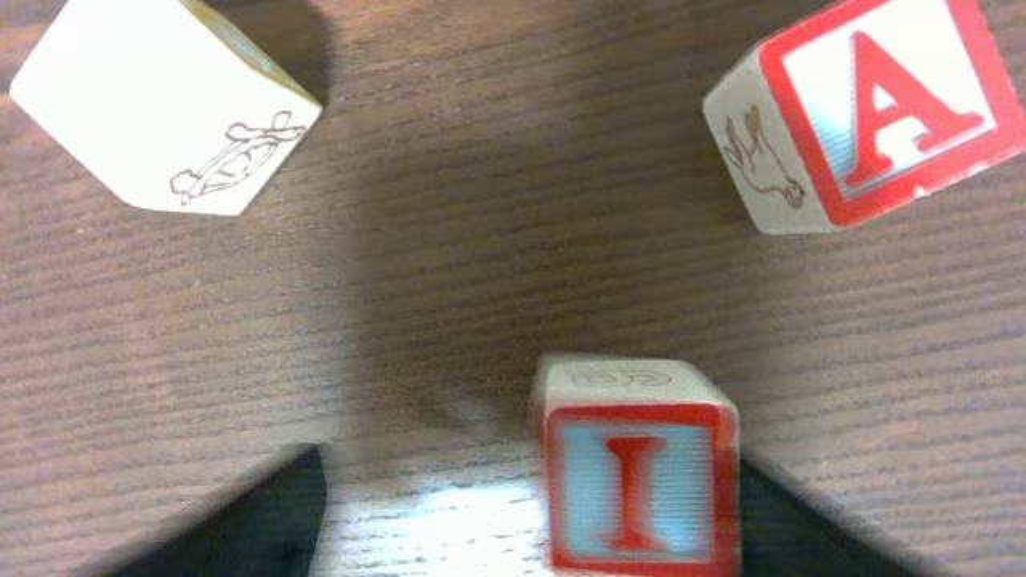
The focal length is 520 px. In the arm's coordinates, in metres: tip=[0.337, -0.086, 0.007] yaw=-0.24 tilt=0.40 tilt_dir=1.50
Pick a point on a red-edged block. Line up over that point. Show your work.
Red-edged block: at (638, 419)
Where the gripper would land: (518, 439)
Gap right in the image ≈ 0.020 m
Gap up in the image ≈ 0.015 m
Image right, in the arm's axes = (cos(yaw), sin(yaw)) = (cos(-0.24), sin(-0.24)) = (0.971, -0.238)
Image up, in the arm's axes = (-sin(yaw), cos(yaw)) = (0.238, 0.971)
Move = gap right * image right + gap up * image up = 0.020 * (0.971, -0.238) + 0.015 * (0.238, 0.971) = (0.023, 0.010) m
Goal = tip + move = (0.337, -0.086) + (0.023, 0.010) = (0.360, -0.076) m
Distance to move = sqrt(0.023^2 + 0.010^2) = 0.025 m
Lined up to begin with (within 0.02 m)? 0.025 >= 0.02, so no
